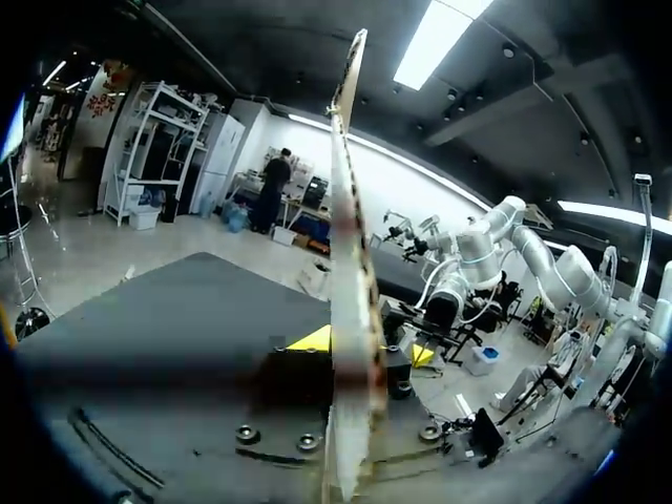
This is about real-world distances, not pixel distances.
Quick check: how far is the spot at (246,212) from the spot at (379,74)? 318 cm
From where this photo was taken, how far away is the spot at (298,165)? 464 cm
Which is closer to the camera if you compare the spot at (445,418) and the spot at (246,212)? The spot at (445,418)
